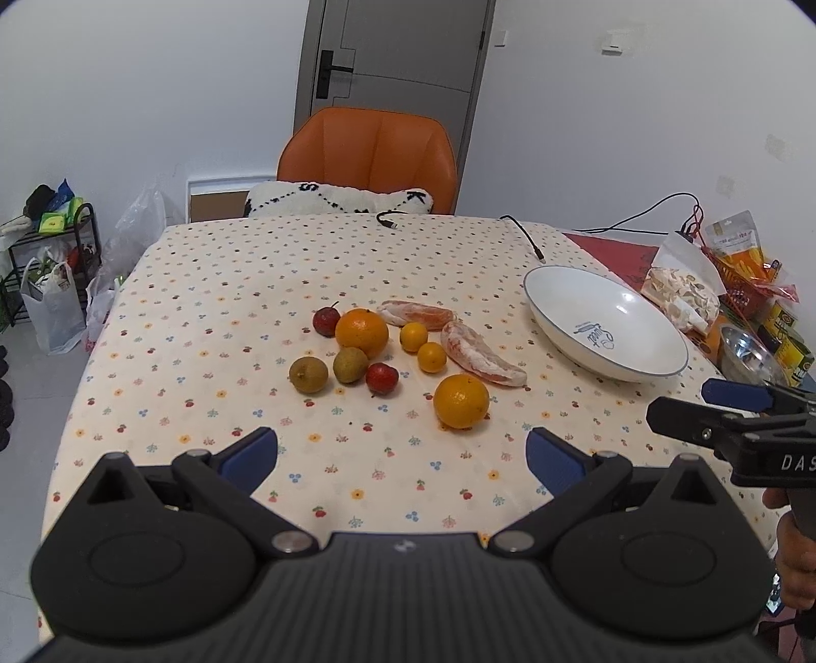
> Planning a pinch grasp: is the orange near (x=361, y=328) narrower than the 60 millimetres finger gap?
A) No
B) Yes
B
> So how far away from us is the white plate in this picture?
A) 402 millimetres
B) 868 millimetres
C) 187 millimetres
A
